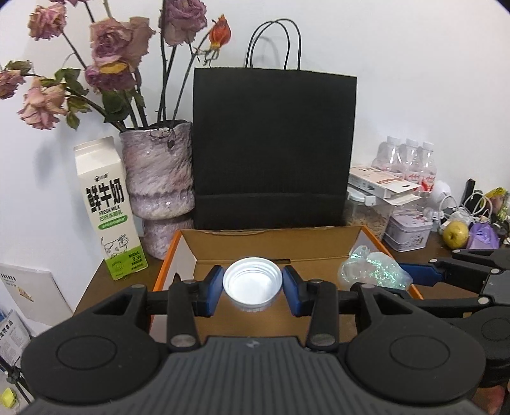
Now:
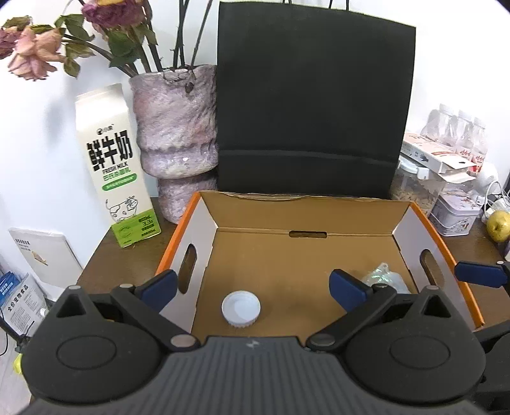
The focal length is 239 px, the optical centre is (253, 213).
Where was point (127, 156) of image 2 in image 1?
[120, 201]
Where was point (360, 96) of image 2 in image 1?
[309, 143]
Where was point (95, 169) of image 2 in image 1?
[92, 211]
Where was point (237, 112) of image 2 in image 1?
[209, 163]
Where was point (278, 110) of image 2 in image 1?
[242, 160]
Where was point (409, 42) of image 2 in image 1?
[351, 92]
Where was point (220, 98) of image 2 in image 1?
[195, 151]
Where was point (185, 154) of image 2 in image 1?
[168, 199]
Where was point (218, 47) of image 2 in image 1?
[193, 108]
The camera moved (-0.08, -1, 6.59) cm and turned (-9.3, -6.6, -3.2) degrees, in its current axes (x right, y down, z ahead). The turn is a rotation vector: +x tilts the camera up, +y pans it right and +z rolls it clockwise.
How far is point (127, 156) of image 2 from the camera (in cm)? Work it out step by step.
Same point in image 1: (120, 201)
Lens distortion: too large to triangulate
Depth by eye ≈ 27.4 cm
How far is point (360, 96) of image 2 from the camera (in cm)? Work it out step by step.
Same point in image 1: (309, 143)
Lens distortion: too large to triangulate
Depth by eye ≈ 24.9 cm
